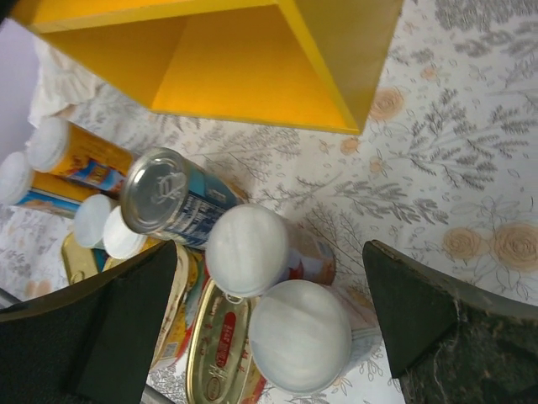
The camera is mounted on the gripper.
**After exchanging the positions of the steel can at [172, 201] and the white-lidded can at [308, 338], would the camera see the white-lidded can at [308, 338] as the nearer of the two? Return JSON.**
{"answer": "no"}

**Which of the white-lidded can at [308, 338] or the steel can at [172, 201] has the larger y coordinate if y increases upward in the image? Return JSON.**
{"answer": "the steel can"}

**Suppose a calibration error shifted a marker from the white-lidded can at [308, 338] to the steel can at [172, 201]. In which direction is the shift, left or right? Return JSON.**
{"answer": "left"}

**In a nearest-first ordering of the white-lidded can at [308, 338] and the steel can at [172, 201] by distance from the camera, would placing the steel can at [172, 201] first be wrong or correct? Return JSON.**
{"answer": "wrong"}

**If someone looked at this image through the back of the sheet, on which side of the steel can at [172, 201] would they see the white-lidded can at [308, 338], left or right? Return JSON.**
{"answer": "left"}

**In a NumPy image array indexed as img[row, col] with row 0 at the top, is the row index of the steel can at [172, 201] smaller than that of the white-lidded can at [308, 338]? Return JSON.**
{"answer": "yes"}

